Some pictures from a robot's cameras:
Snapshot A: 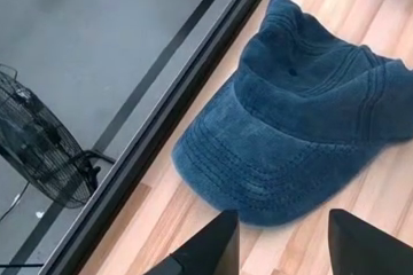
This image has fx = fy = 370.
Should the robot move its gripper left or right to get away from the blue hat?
Left.

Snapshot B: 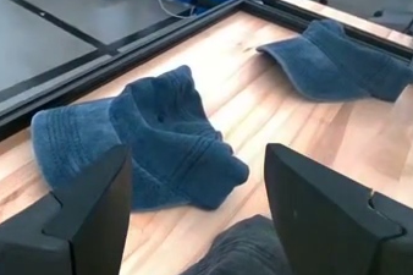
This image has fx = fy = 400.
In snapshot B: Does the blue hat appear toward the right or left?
Left.

